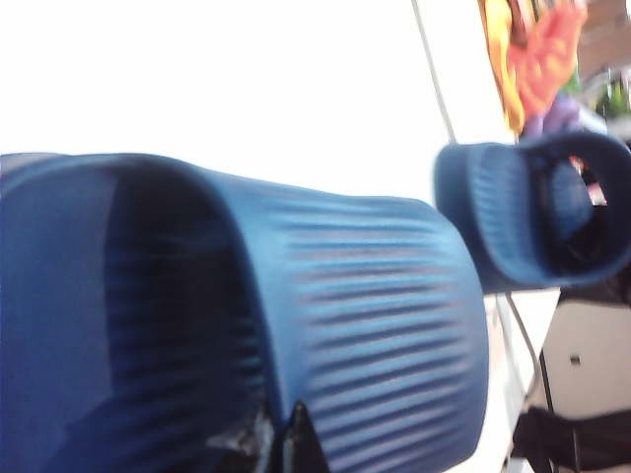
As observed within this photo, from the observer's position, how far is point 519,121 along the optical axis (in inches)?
29.58

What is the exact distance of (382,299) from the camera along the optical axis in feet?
0.364

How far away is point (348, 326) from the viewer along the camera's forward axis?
4.03 inches

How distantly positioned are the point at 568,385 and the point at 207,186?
3.632 metres

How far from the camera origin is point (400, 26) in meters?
0.402

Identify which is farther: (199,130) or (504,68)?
(504,68)

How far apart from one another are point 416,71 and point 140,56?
0.320 m

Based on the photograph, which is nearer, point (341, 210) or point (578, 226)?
point (341, 210)

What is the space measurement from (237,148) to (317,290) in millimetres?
109

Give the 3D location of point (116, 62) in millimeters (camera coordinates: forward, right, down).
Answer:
(145, -67, -56)

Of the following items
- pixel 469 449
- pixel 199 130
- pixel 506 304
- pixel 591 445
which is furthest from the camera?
pixel 591 445

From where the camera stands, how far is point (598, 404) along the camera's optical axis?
118.03 inches

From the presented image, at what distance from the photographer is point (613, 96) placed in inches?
49.31

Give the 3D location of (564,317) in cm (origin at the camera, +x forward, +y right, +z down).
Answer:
(317.2, 169.5, 56.5)

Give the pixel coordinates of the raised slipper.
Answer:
(532,211)

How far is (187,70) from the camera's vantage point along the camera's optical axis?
17.1 centimetres

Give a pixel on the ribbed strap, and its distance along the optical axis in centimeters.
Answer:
(375, 326), 10.8 centimeters

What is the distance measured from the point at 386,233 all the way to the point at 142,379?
0.230 ft

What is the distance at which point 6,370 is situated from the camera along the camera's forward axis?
0.281 feet
